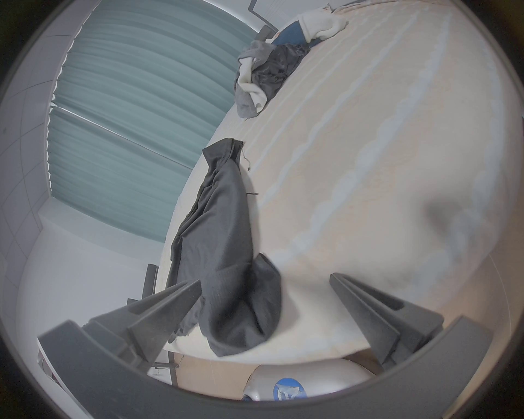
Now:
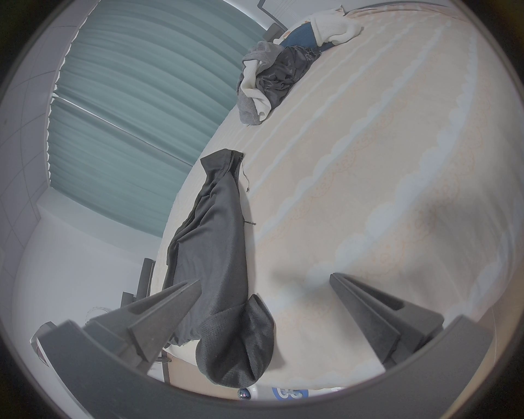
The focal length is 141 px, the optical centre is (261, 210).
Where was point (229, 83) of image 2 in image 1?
[224, 86]
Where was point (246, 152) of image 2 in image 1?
[246, 140]
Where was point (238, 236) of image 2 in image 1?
[241, 203]
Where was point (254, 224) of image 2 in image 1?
[256, 194]
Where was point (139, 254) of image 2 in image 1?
[142, 260]
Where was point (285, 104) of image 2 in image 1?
[279, 94]
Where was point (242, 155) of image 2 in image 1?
[242, 143]
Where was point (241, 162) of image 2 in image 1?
[242, 149]
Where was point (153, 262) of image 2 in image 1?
[157, 267]
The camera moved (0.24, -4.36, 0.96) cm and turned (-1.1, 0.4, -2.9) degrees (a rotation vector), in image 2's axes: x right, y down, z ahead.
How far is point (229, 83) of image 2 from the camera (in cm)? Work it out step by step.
In image 1: (224, 86)
Lens distortion: too large to triangulate
Estimated depth ≈ 109.9 cm
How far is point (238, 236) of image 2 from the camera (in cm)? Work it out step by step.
In image 1: (241, 203)
Lens distortion: small
Without the rotation = (241, 203) rotated by (1.1, -0.4, 2.9) degrees = (240, 199)
Disparity in y = 199 − 236 = -37 px
Pixels from centre = 199 − 210 = -11 px
Depth = (focal length × move down − pixels from centre × move ahead) / disparity = (141 × (-4.36) − (-11) × 0.96) / (-37) = (-614.76 − (-10.56)) / (-37) = -604.2 / (-37) = 16.3 cm
